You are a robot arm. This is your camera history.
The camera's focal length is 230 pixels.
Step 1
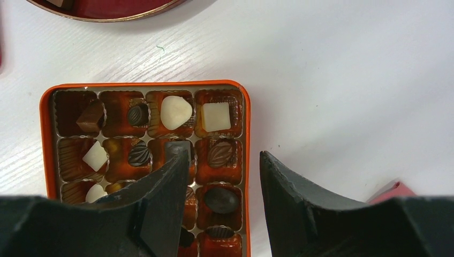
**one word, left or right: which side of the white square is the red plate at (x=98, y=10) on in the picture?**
left

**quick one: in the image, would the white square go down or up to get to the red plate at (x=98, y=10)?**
up

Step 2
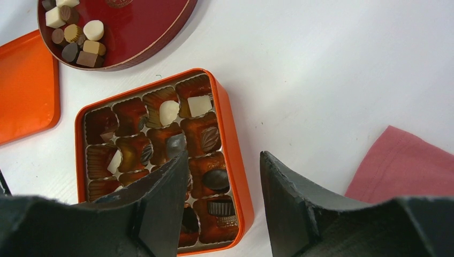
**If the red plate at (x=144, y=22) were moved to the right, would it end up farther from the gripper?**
nope

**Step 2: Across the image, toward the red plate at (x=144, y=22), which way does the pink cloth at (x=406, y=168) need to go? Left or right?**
left

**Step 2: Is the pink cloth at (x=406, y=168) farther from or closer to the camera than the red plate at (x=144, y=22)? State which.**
closer

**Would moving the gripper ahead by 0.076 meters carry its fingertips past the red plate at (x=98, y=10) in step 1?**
nope

